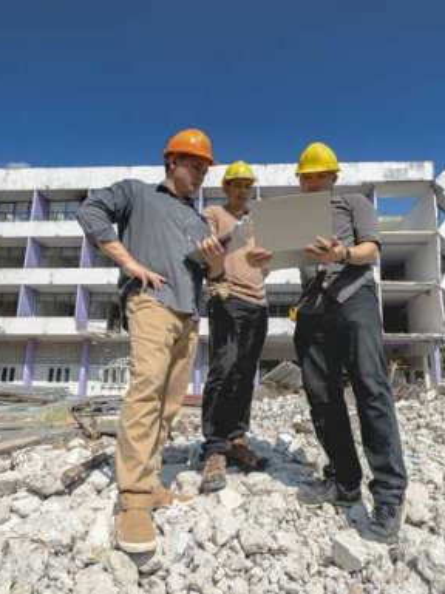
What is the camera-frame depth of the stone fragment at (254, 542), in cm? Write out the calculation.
Opposite edges: (238, 541), (274, 541)
Physical span parallel to the image plane ≈ 15.5 cm
Span in pixels = 274 - 238 = 36 px
Focal length ≈ 420 px
Depth = focal length * physical span / span in pixels = 420 * 15.5 / 36 = 180.8 cm
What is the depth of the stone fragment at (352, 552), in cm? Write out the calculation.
Opposite edges: (330, 552), (374, 552)
Physical span parallel to the image plane ≈ 18.4 cm
Span in pixels = 374 - 330 = 44 px
Depth = focal length * physical span / span in pixels = 420 * 18.4 / 44 = 175.6 cm
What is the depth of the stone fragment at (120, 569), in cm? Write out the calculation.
Opposite edges: (110, 550), (137, 587)
Physical span parallel to the image plane ≈ 18.4 cm
Span in pixels = sqrt((137 - 110)^2 + (587 - 550)^2) = 46 px
Depth = focal length * physical span / span in pixels = 420 * 18.4 / 46 = 168.0 cm
